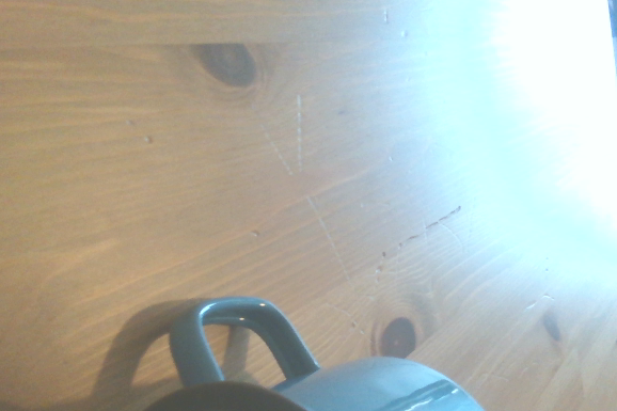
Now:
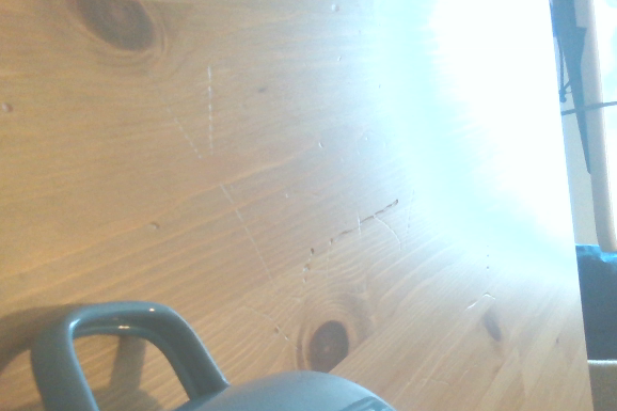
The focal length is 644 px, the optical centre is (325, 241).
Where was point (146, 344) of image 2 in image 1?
[250, 333]
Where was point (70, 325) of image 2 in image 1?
[200, 314]
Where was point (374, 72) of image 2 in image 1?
[438, 89]
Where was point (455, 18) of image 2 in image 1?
[515, 32]
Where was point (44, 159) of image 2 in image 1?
[175, 180]
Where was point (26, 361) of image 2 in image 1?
[164, 343]
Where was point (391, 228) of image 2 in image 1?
[454, 233]
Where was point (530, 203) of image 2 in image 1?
[589, 207]
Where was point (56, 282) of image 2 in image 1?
[183, 280]
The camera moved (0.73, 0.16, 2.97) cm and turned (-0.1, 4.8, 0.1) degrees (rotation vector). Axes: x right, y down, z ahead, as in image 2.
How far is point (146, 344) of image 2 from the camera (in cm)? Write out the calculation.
Same point in image 1: (250, 333)
Lens distortion: small
Without the rotation = (250, 333) rotated by (0.1, -4.8, -0.1) degrees = (195, 333)
Disparity in x = 195 - 146 = 49 px
Pixels from centre = 195 - 325 = -130 px
Depth = (focal length * move right - pixels from centre * move ahead) / disparity = (644 * 0.73 - (-130) * 2.97) / 49 = (470.12 - (-386.1)) / 49 = 856.22 / 49 = 17.5 cm
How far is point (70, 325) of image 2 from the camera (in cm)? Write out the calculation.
Same point in image 1: (200, 314)
Lens distortion: small
Without the rotation = (200, 314) rotated by (0.1, -4.8, -0.1) degrees = (143, 315)
Disparity in x = 143 - 70 = 73 px
Pixels from centre = 143 - 325 = -182 px
Depth = (focal length * move right - pixels from centre * move ahead) / disparity = (644 * 0.73 - (-182) * 2.97) / 73 = (470.12 - (-540.54)) / 73 = 1010.66 / 73 = 13.8 cm
